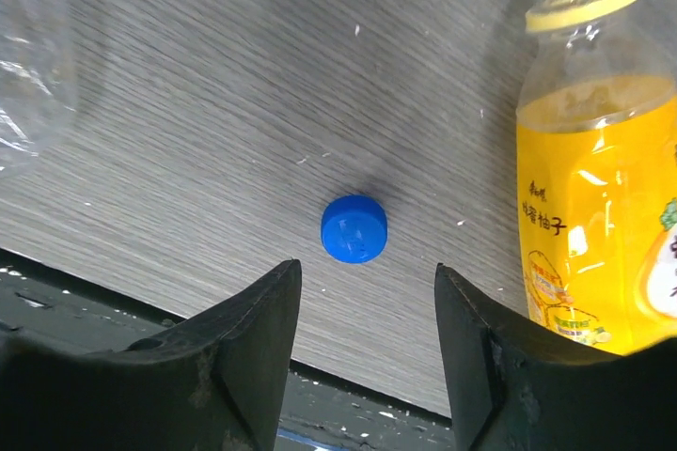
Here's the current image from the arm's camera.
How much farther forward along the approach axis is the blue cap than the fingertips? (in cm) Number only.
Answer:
3.1
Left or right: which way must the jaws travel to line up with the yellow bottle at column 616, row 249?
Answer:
right
